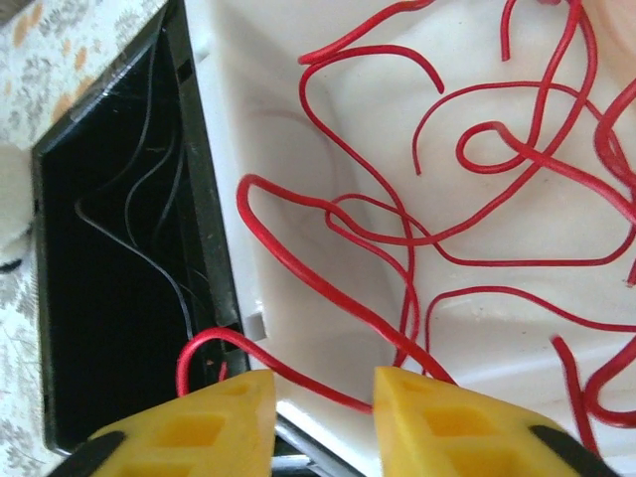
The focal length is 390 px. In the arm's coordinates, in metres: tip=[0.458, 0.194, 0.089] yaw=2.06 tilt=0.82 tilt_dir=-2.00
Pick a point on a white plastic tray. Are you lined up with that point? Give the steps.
White plastic tray: pixel (491, 342)
Going straight down, the gripper lands at: (424, 354)
Offset right in the image: about 0.026 m
Offset up in the image: about 0.006 m
Image right, in the arm's axes = (cos(yaw), sin(yaw)) = (cos(2.06), sin(2.06)) = (-0.470, 0.883)
Image up, in the arm's axes = (-sin(yaw), cos(yaw)) = (-0.883, -0.470)
Move = offset right * image right + offset up * image up = 0.026 * (-0.470, 0.883) + 0.006 * (-0.883, -0.470) = (-0.018, 0.020) m
Target = tip + move = (0.458, 0.194) + (-0.018, 0.020) = (0.440, 0.214) m
Distance to move = sqrt((-0.018)^2 + 0.020^2) = 0.027 m
Lined up (within 0.02 m)? 0.027 >= 0.02, so no
